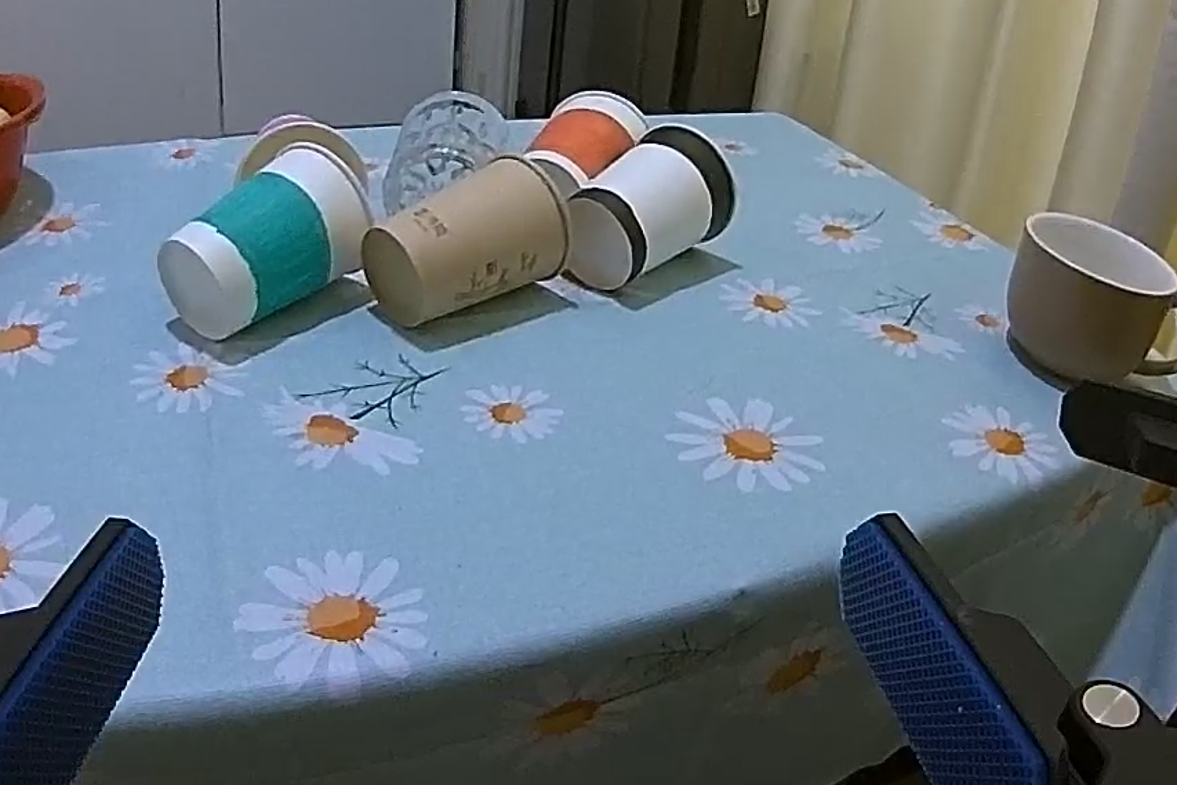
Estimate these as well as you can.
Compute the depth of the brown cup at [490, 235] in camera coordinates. 15.8 inches
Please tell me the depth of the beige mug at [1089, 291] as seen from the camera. 14.3 inches
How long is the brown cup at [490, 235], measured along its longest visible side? 4.1 inches
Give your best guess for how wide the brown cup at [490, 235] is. 2.3 inches
